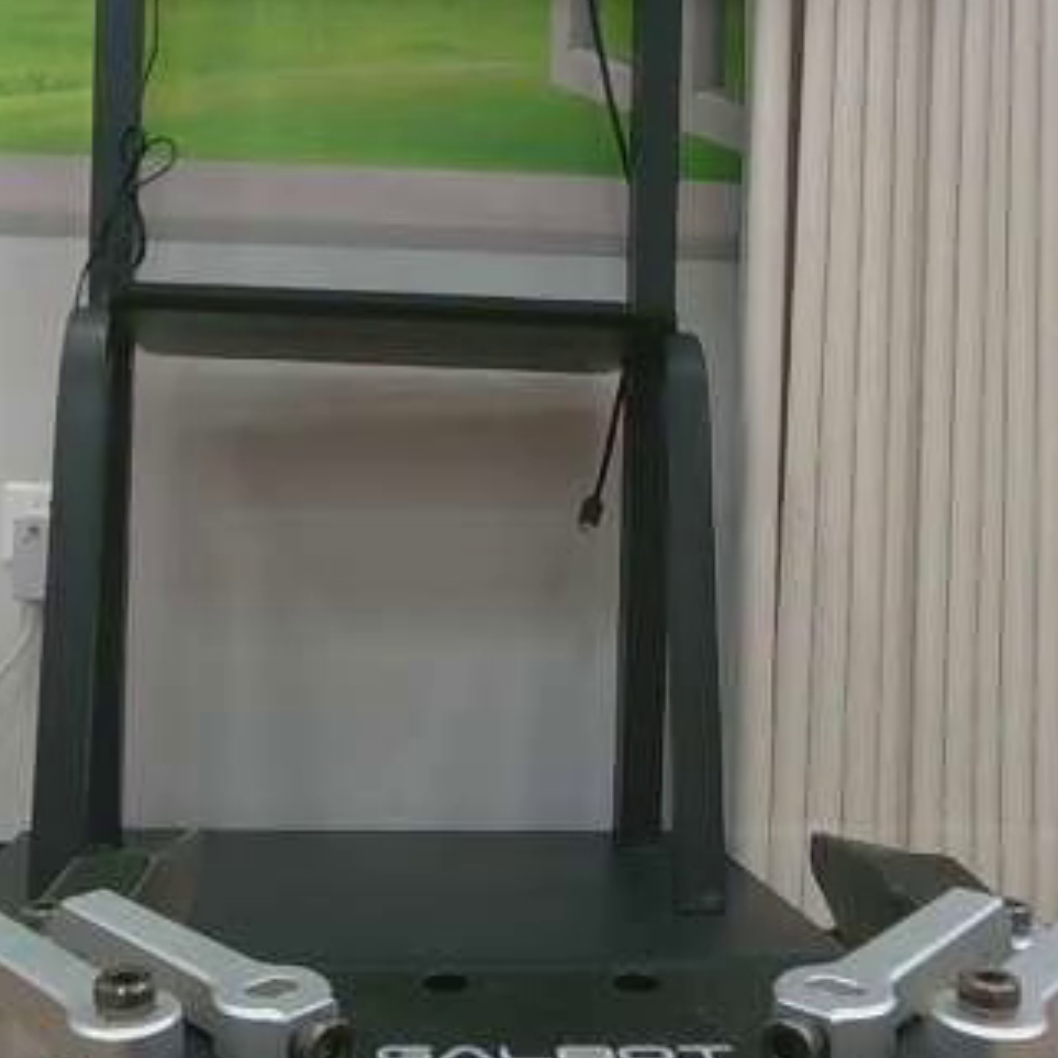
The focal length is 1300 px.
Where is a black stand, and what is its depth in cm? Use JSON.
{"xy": [222, 321], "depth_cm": 110.8}
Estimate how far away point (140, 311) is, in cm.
107.5
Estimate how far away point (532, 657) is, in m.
1.383
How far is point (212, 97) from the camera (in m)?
1.356
